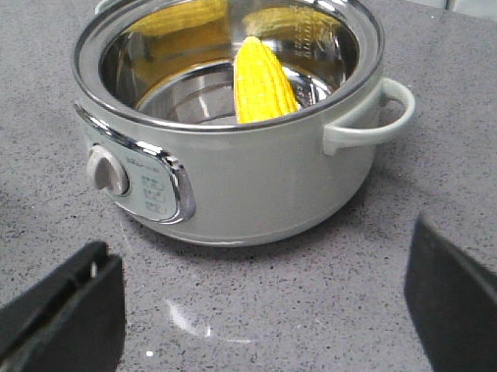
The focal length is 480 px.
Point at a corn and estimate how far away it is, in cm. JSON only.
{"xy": [262, 85], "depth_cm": 39.3}
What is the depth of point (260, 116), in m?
0.362
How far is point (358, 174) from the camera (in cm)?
37.0
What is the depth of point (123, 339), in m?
0.116
